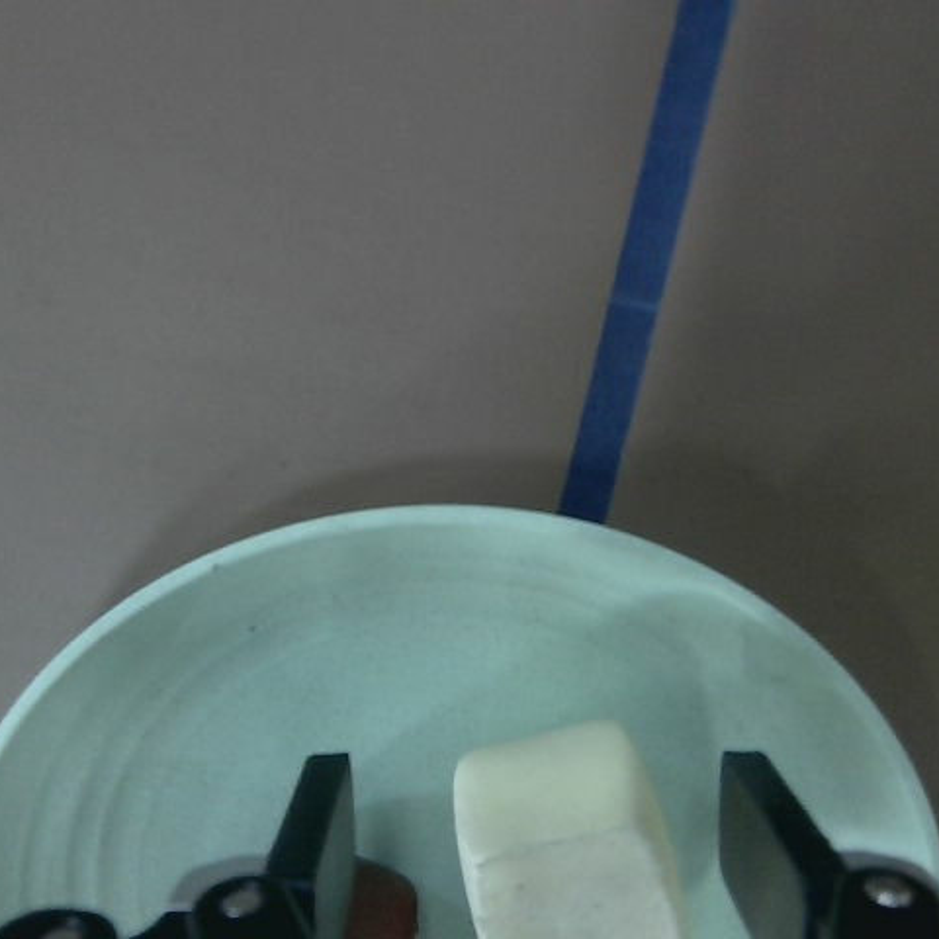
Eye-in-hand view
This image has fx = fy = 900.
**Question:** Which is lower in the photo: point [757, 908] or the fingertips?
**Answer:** point [757, 908]

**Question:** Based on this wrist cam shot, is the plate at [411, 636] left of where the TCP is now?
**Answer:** yes

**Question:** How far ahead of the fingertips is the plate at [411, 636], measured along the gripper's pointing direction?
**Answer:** 1.0 in

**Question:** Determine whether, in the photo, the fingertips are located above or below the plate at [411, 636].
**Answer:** below

